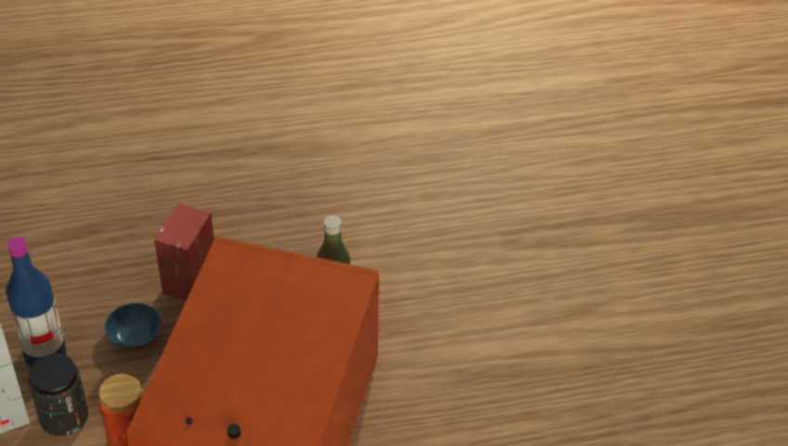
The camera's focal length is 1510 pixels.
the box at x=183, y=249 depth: 8.8 ft.
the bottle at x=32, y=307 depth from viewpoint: 8.4 ft.
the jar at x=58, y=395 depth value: 8.3 ft.
